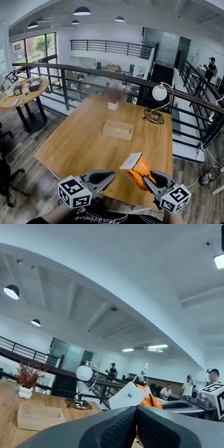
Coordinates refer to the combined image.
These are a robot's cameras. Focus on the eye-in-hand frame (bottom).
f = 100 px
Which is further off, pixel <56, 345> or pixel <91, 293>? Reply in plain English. Pixel <56, 345> is farther.
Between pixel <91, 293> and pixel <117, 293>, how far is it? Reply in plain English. About 3.04 metres.
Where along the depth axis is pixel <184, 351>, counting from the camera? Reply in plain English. Pixel <184, 351> sits about 2.63 metres away.
